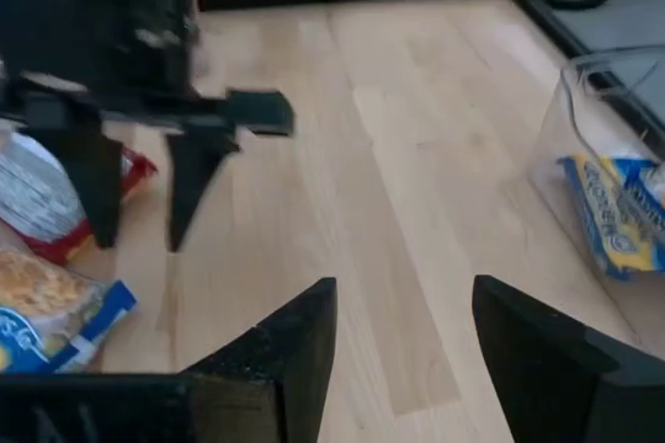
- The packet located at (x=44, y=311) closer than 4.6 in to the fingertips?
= no
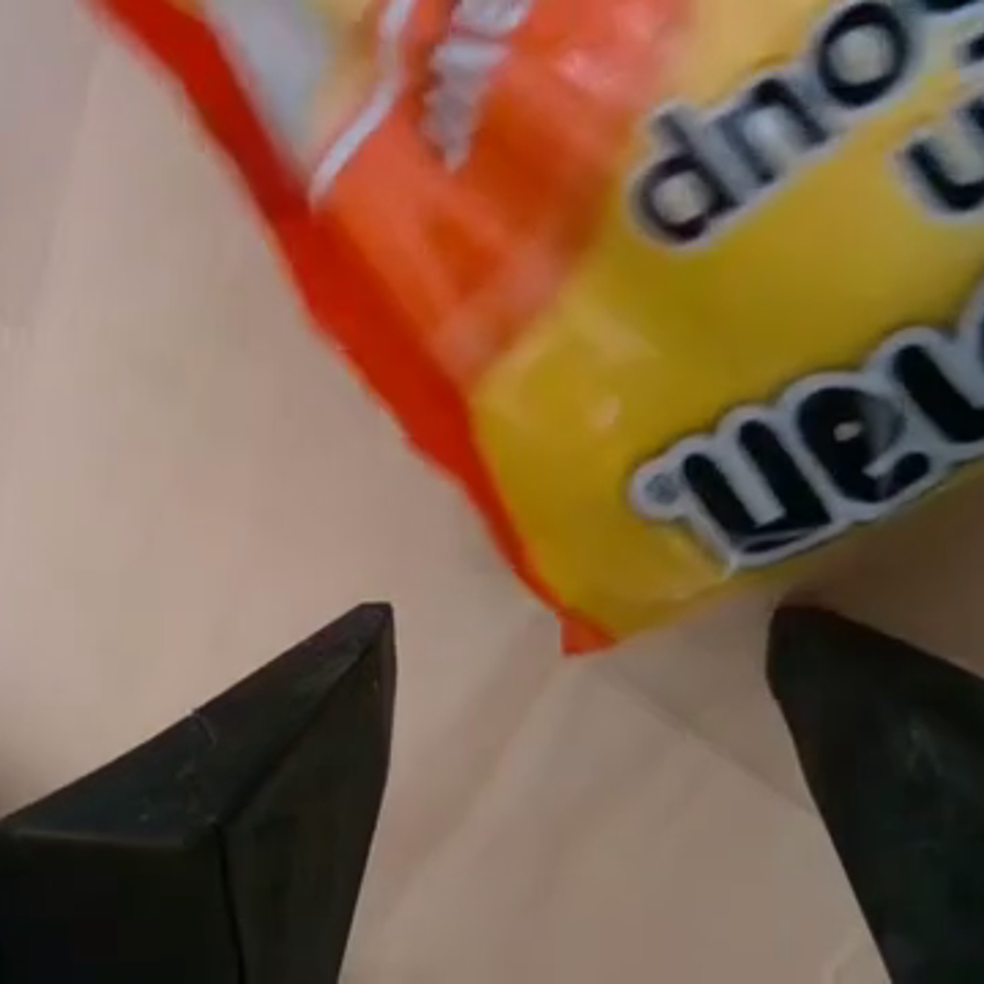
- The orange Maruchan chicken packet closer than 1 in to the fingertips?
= no
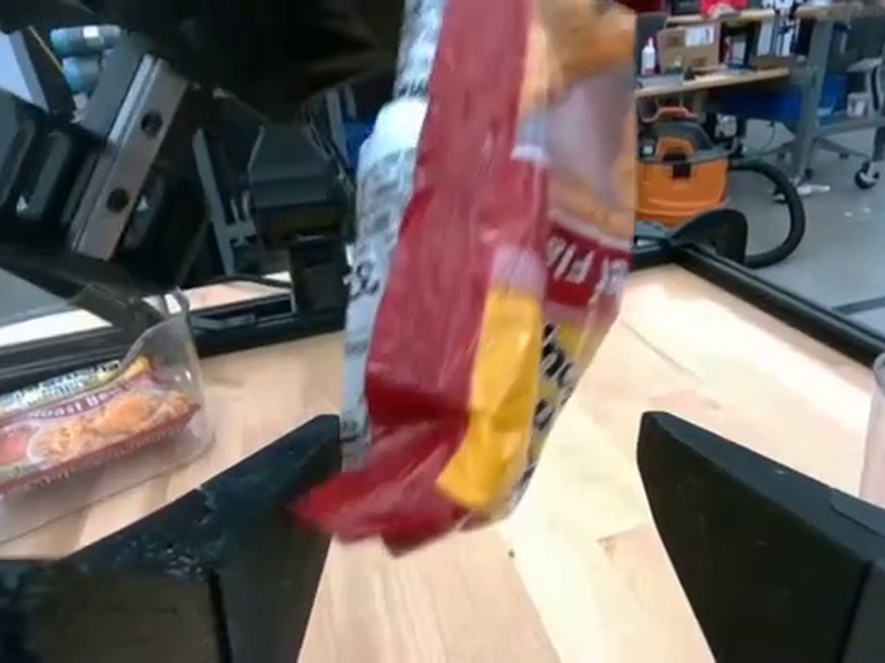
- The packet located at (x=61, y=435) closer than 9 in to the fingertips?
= no
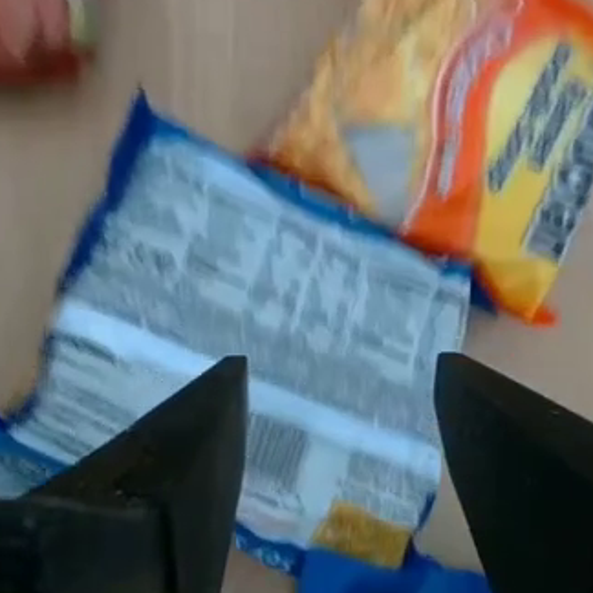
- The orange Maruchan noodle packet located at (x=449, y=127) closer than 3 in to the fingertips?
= no
